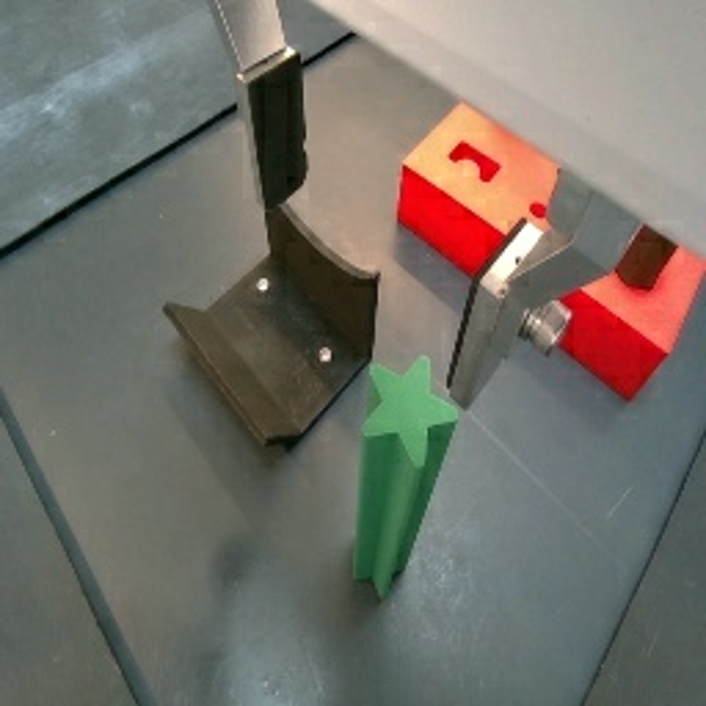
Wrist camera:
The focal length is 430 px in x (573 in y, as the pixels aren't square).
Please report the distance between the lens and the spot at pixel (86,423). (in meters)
around 0.317 m

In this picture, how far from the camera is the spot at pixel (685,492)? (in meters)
around 0.289 m

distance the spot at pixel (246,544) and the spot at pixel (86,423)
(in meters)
around 0.143 m

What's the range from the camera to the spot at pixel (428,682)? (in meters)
around 0.248 m

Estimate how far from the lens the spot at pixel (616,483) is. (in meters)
around 0.302 m

